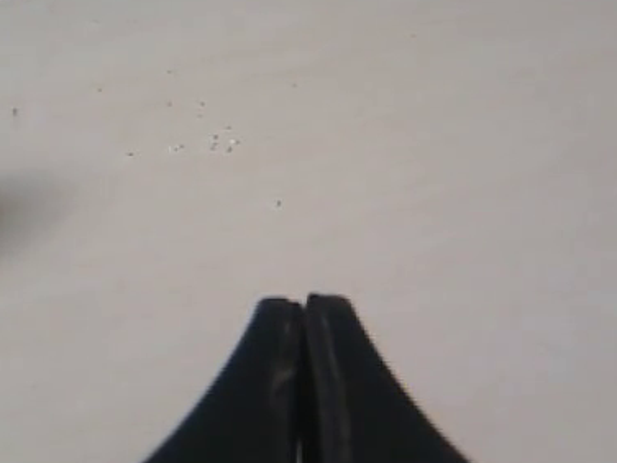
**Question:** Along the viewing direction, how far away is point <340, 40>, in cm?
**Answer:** I'd estimate 52.5 cm.

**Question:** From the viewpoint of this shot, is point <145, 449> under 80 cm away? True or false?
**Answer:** True.

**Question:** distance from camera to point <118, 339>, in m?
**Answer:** It's roughly 0.360 m from the lens.

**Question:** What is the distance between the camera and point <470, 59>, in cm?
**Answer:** Roughly 48.8 cm.

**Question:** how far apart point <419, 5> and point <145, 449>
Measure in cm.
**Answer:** Roughly 35.5 cm in a straight line.

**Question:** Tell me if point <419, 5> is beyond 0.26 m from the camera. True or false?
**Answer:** True.

